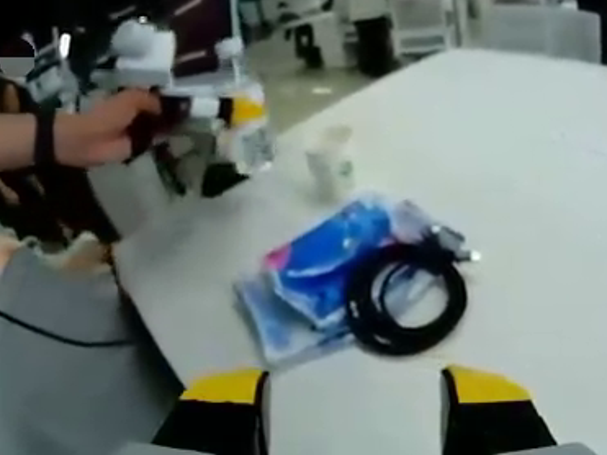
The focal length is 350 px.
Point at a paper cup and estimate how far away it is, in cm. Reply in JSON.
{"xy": [329, 156], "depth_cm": 40.3}
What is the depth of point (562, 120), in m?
0.512
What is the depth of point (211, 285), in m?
0.373
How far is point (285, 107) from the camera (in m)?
3.437
